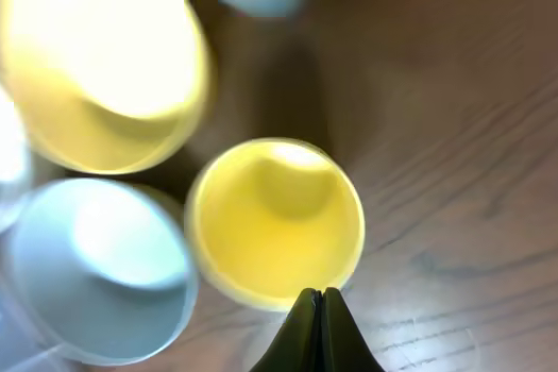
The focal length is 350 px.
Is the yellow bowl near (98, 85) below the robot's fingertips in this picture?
no
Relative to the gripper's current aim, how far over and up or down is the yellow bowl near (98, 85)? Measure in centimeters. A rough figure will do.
15 to the left; 4 up
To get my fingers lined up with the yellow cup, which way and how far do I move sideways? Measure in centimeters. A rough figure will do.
3 to the left
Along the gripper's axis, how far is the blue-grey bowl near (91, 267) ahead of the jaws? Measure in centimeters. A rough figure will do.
14
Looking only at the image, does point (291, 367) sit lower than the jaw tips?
yes
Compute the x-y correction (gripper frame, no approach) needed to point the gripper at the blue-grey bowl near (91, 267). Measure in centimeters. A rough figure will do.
17 to the left; 9 down
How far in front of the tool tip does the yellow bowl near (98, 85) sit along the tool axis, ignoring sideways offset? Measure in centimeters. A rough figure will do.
17
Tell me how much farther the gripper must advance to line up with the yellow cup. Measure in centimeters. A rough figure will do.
13
